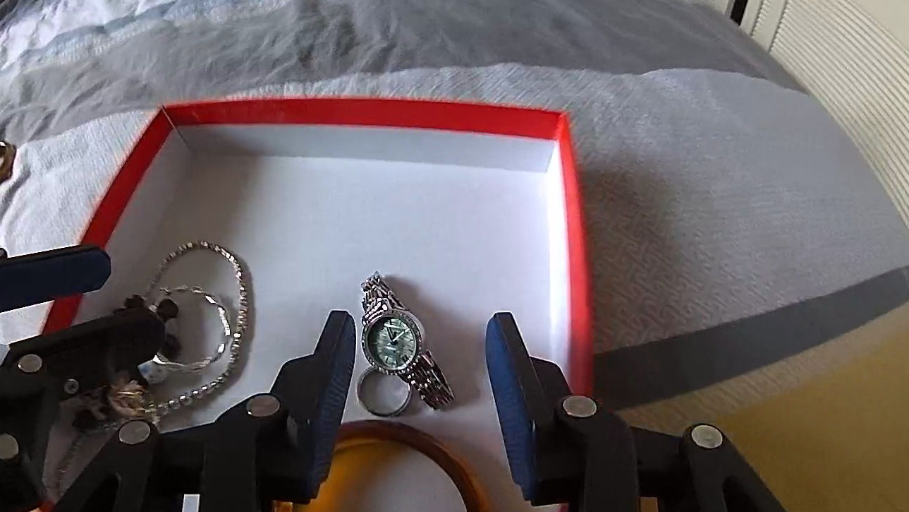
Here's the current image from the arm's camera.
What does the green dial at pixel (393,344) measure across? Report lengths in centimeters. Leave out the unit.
1.8
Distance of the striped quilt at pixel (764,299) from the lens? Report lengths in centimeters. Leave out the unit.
14.6
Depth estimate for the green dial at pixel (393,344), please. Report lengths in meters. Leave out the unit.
0.147
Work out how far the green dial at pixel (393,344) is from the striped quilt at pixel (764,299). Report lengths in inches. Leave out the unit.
6.4
